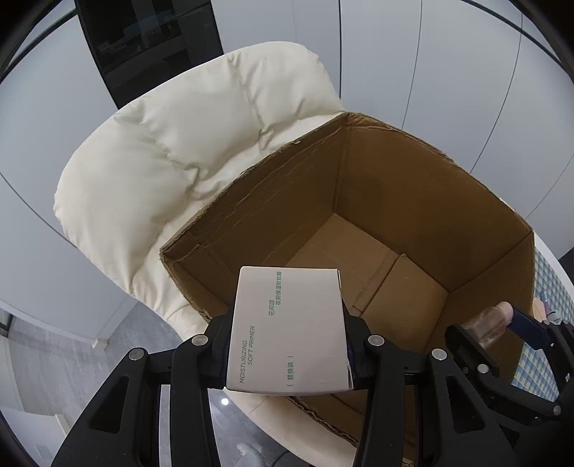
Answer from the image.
how far the surface at (432, 336) from the surface at (187, 215)
I need it in millimeters. -> about 434 mm
Now find how far the surface at (323, 115) is from the surface at (340, 317). I need it in millimeters. -> about 392 mm
Does the surface at (227, 276) sit beyond the 100 mm mark from the camera? -> yep
Looking at this photo, what's the depth of the surface at (432, 336)? I need it in millimeters. -> about 287 mm
How distant is the surface at (240, 375) from the surface at (227, 276)? I need it in millimeters. -> about 207 mm
From where this photo was taken, how far away is the surface at (187, 215)? I need it in millimeters. -> about 297 mm
Which object, the surface at (240, 375) or the surface at (323, 115), has more distance to the camera? -> the surface at (323, 115)
What's the camera's distance to the surface at (453, 128)? I need it in millimeters. -> about 772 mm
